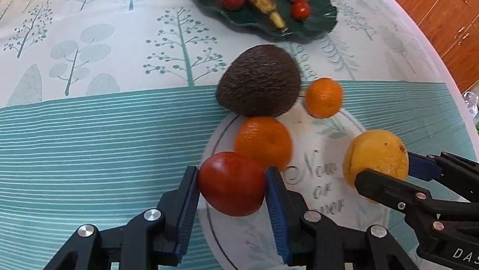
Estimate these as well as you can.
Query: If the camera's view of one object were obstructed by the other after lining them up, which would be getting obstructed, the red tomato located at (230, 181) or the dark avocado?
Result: the dark avocado
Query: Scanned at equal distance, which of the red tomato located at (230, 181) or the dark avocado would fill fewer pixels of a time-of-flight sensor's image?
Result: the red tomato
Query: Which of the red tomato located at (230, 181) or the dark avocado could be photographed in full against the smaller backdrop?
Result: the red tomato
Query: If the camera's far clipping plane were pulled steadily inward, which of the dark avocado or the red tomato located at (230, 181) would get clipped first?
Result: the dark avocado
